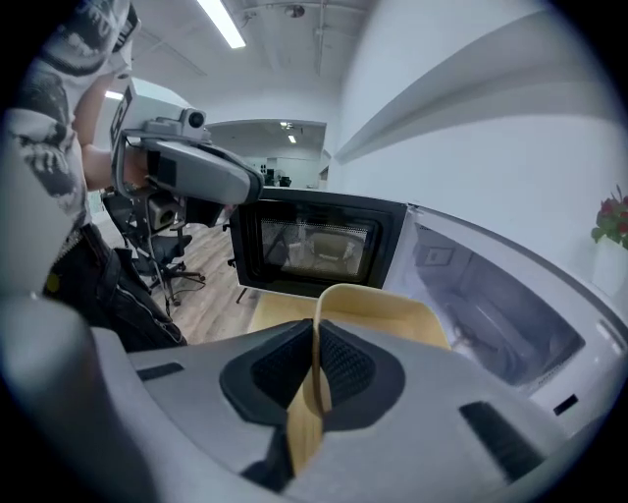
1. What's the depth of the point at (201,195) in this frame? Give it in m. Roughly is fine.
0.08
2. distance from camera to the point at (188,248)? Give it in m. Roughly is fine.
1.89
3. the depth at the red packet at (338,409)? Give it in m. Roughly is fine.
not in the image
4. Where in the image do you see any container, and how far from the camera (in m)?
(393,314), 0.15 m
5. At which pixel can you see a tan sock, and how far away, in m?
can't see any tan sock
